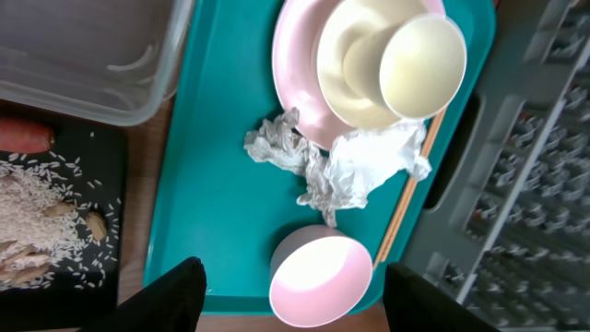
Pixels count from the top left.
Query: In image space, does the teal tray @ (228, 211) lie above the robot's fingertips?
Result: Yes.
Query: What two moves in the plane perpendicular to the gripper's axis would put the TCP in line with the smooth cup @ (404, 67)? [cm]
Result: Shift 8.2 centimeters right and 4.0 centimeters up.
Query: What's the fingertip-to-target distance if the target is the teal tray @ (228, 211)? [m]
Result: About 0.230 meters from the teal tray @ (228, 211).
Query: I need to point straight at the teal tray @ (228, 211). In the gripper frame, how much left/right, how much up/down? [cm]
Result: Shift 7.0 centimeters left and 10.8 centimeters down.
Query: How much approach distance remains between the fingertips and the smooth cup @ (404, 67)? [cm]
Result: About 16.4 centimeters.
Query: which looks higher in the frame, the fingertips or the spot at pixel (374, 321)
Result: In the frame, the fingertips appear higher than the spot at pixel (374, 321).
